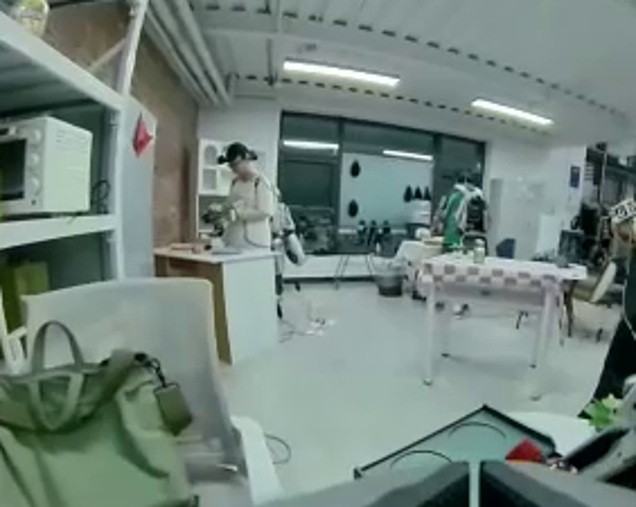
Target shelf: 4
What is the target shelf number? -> The target shelf number is 4.
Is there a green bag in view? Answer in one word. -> Yes
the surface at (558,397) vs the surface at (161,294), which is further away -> The surface at (558,397).
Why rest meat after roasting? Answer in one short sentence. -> Resting helps the meat keep its juices when it is cut.
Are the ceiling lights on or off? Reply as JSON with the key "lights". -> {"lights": "on"}
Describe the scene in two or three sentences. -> This is a bright indoor workspace with a pale floor, long ceiling lights and large dark windows. A person in a dark cap stands at a white counter on the left, and others are further back and at the right edge. A chair with a bag and a shelf holding a white oven-like appliance are on the left, and a table with a checked cloth stands right of centre.
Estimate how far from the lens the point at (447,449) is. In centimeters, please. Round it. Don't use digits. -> Thirty-seven centimetres.
